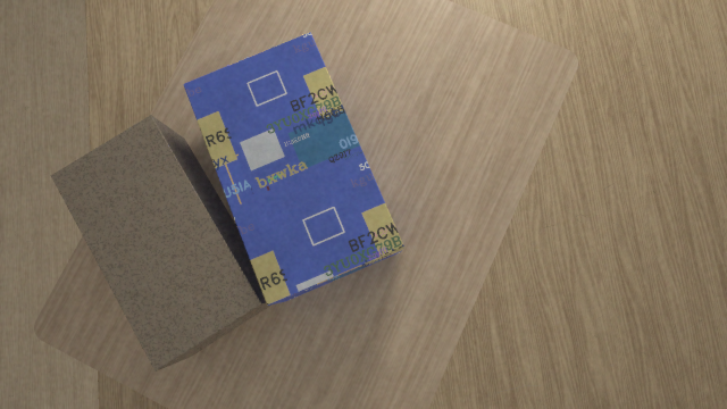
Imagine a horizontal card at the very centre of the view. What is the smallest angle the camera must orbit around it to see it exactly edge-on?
around 81 degrees
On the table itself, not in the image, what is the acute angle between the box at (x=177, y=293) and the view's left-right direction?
around 58 degrees
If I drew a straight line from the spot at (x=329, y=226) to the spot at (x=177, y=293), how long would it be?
around 15 centimeters
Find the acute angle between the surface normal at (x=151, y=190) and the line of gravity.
around 0 degrees
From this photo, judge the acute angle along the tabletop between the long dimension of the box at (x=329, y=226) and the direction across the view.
around 67 degrees
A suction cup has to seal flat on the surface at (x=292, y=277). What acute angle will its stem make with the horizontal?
around 90 degrees
